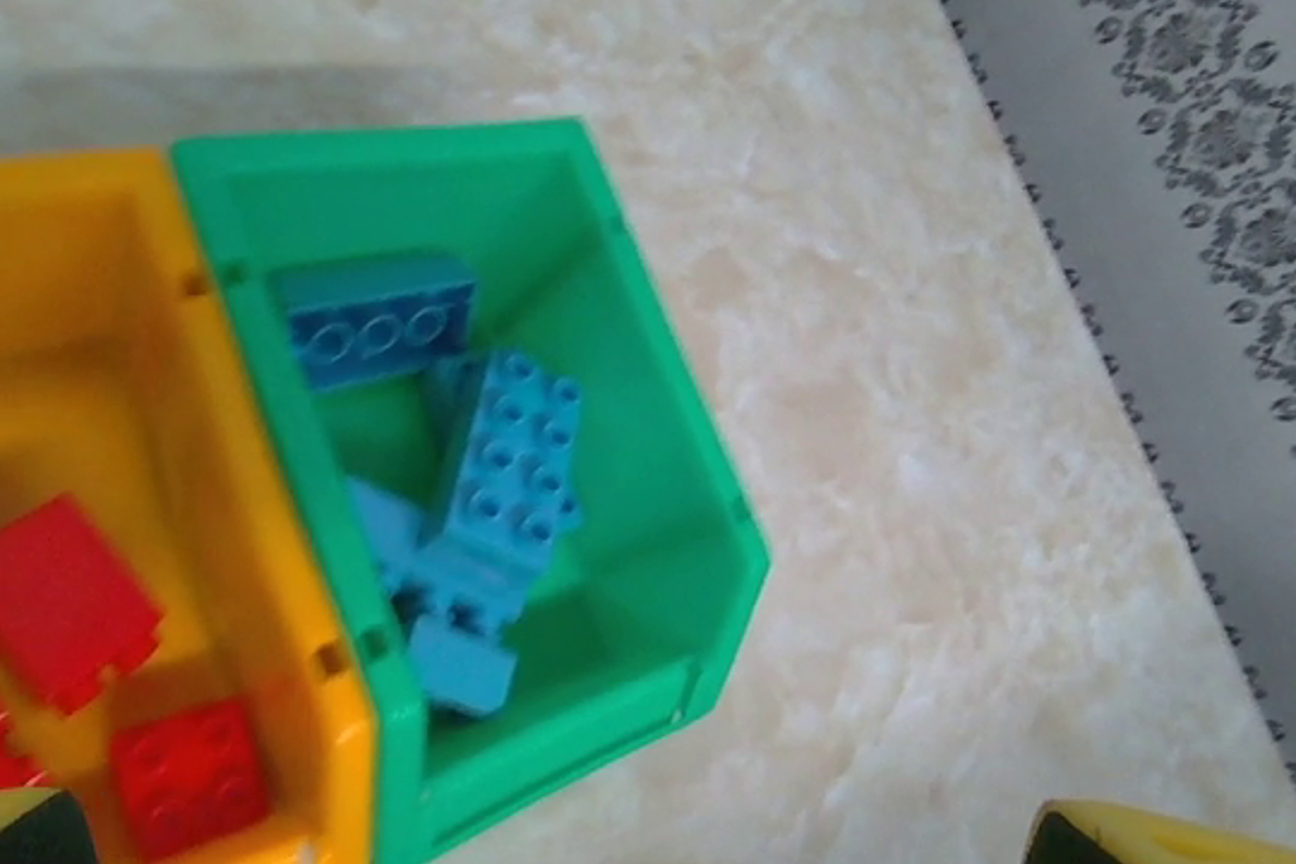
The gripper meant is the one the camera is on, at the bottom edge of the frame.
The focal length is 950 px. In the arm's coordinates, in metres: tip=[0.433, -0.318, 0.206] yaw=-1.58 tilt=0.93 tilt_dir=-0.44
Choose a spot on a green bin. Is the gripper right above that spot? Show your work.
Green bin: at (687, 543)
Going straight down, the gripper lands at: (236, 845)
Error right in the picture ~ 0.114 m
Error up in the picture ~ 0.085 m
Picture right, in the arm's axes = (cos(yaw), sin(yaw)) = (cos(-1.58), sin(-1.58)) = (-0.009, -1.000)
Picture up, in the arm's axes = (-sin(yaw), cos(yaw)) = (1.000, -0.009)
Move = error right * picture right + error up * picture up = 0.114 * (-0.009, -1.000) + 0.085 * (1.000, -0.009) = (0.084, -0.115) m
New position = tip + move = (0.433, -0.318) + (0.084, -0.115) = (0.517, -0.433) m
Distance to move = sqrt(0.084**2 + (-0.115)**2) = 0.142 m
Lined up (within 0.02 m)? 0.142 >= 0.02, so no
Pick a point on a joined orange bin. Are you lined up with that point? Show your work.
Joined orange bin: at (85, 229)
Going straight down, the gripper lands at: (236, 845)
Error right in the picture ~ -0.056 m
Error up in the picture ~ 0.133 m
Picture right, in the arm's axes = (cos(yaw), sin(yaw)) = (cos(-1.58), sin(-1.58)) = (-0.009, -1.000)
Picture up, in the arm's axes = (-sin(yaw), cos(yaw)) = (1.000, -0.009)
Move = error right * picture right + error up * picture up = -0.056 * (-0.009, -1.000) + 0.133 * (1.000, -0.009) = (0.134, 0.055) m
New position = tip + move = (0.433, -0.318) + (0.134, 0.055) = (0.567, -0.263) m
Distance to move = sqrt(0.134**2 + 0.055**2) = 0.145 m
Lined up (within 0.02 m)? 0.145 >= 0.02, so no
